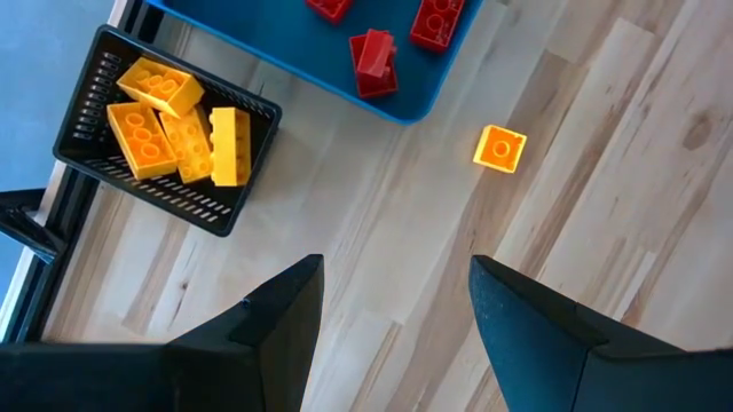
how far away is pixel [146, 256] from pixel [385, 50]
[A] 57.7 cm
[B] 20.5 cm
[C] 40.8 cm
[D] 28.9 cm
D

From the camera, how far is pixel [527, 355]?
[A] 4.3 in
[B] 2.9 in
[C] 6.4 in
B

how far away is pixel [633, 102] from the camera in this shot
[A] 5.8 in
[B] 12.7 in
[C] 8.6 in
B

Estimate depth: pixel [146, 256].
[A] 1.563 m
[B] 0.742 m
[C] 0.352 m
C

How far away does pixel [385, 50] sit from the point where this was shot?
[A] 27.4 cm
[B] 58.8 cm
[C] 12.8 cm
A

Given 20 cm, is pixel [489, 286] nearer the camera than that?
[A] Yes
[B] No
A

